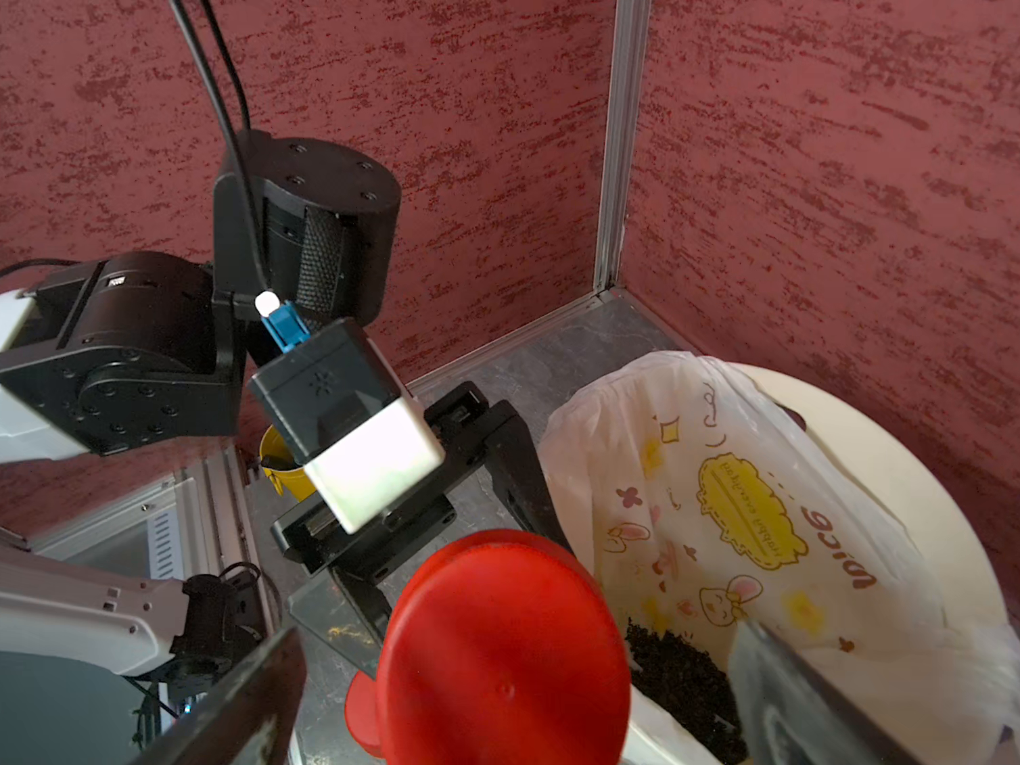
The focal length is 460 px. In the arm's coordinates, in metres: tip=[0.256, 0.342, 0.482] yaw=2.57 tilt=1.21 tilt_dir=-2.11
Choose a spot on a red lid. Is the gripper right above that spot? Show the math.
Red lid: pixel (504, 663)
Where the gripper would land: (523, 684)
Offset right in the picture ≈ -0.004 m
Offset up in the picture ≈ 0.003 m
Picture right, in the arm's axes = (cos(yaw), sin(yaw)) = (cos(2.57), sin(2.57)) = (-0.841, 0.541)
Picture up, in the arm's axes = (-sin(yaw), cos(yaw)) = (-0.541, -0.841)
Move = offset right · picture right + offset up · picture up = -0.004 · (-0.841, 0.541) + 0.003 · (-0.541, -0.841) = (0.002, -0.005) m
Goal = tip + move = (0.256, 0.342) + (0.002, -0.005) = (0.258, 0.337) m
Length of the move = √(0.002² + (-0.005)²) = 0.005 m
Lined up (within 0.02 m)? 0.005 < 0.02, so yes
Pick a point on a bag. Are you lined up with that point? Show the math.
Bag: pixel (717, 525)
Where the gripper would land: (523, 684)
Offset right in the picture ≈ 0.154 m
Offset up in the picture ≈ 0.169 m
Picture right, in the arm's axes = (cos(yaw), sin(yaw)) = (cos(2.57), sin(2.57)) = (-0.841, 0.541)
Picture up, in the arm's axes = (-sin(yaw), cos(yaw)) = (-0.541, -0.841)
Move = offset right · picture right + offset up · picture up = 0.154 · (-0.841, 0.541) + 0.169 · (-0.541, -0.841) = (-0.221, -0.059) m
Goal = tip + move = (0.256, 0.342) + (-0.221, -0.059) = (0.035, 0.283) m
Length of the move = √((-0.221)² + (-0.059)²) = 0.229 m
Lined up (within 0.02 m)? 0.229 ≥ 0.02, so no
